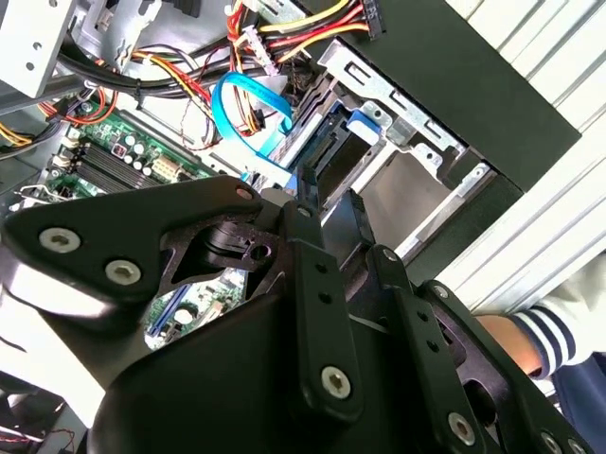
Which is nearer to us in this shot, pixel (x=39, y=222) or pixel (x=539, y=245)? Format: JSON
=> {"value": "pixel (x=39, y=222)"}
Guess how far pixel (x=395, y=284) is from the lens. [centimetres] No need to be exact. Format: JSON
=> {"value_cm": 11}
Compute the depth of pixel (x=38, y=227) in camera coordinates. [centimetres] No need to be exact. Format: JSON
=> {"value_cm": 7}
What's the distance from my viewpoint to pixel (x=544, y=145) in centimetres? No need to be exact. Format: JSON
=> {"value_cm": 18}
depth check: pixel (x=42, y=227) vs pixel (x=412, y=74), which is farther
Format: JSON
=> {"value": "pixel (x=412, y=74)"}
Distance from pixel (x=38, y=227) to pixel (x=539, y=245) in centimetres? No need to be exact. Format: JSON
=> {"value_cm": 46}
